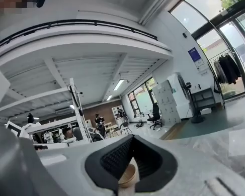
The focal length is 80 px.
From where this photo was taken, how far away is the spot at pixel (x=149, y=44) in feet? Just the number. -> 6.5
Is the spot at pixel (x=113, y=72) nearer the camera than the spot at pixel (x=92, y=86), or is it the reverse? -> spot at pixel (x=113, y=72)
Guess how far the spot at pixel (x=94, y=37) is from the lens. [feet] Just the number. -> 4.2
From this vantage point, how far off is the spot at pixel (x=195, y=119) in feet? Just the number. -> 5.1
